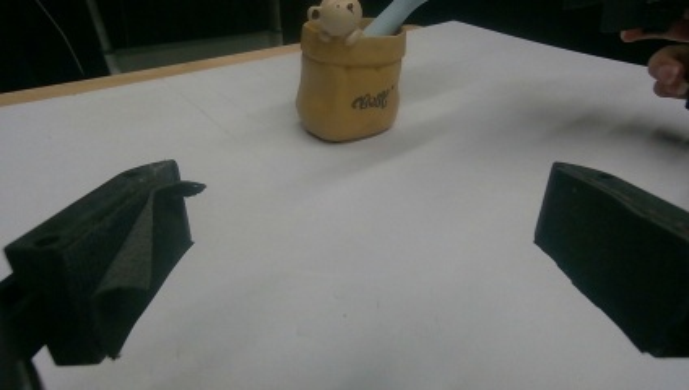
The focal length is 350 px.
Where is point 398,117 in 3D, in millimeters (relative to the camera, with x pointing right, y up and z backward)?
(62, 89, -407)

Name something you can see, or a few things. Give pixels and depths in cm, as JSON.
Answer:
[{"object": "pot", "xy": [350, 77], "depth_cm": 34.9}, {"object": "brush handle", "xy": [389, 17], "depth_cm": 34.6}]

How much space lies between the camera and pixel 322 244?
0.827 feet

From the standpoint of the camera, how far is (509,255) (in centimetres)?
25.3

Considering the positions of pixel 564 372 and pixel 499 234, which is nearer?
pixel 564 372

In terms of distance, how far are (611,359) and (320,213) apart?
7.99 inches

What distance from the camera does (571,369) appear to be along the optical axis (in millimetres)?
192

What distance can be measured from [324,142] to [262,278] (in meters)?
0.172

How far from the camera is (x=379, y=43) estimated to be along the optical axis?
33.9cm

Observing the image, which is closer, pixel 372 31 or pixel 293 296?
pixel 293 296

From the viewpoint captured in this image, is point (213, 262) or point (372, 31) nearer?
point (213, 262)

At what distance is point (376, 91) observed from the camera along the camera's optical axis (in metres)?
0.359

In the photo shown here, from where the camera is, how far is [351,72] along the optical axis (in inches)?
13.68

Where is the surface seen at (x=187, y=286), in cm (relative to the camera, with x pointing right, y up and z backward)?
(-9.6, -5.6, -21.5)

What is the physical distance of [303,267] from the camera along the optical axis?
0.236 m

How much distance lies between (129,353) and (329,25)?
0.927 feet

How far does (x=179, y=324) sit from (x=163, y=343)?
1.5 centimetres

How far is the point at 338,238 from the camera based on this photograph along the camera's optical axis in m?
0.257
